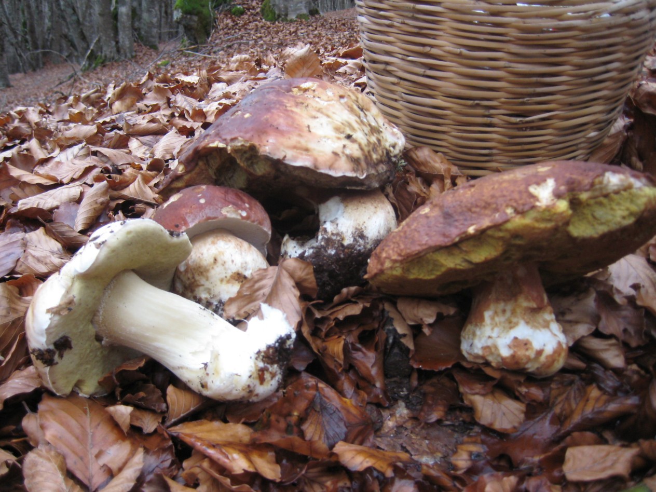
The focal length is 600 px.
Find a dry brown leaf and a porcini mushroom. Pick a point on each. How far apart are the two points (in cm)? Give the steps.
Dry brown leaf: at (229, 447), depth ≈ 33.6 cm
Porcini mushroom: at (146, 321), depth ≈ 36.3 cm
Offset across the image ≈ 8.7 cm
Depth offset = 36.3 − 33.6 = 2.7 cm
Total distance = √(offset across the image² + depth offset²) = √(8.7² + 2.7²) = 9.1 cm
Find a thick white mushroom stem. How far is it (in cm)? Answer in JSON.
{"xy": [196, 340], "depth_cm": 36.8}
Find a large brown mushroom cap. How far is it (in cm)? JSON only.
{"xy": [294, 141], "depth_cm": 39.0}
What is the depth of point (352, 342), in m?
0.396
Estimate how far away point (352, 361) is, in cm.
39.2
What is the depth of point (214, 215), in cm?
39.8
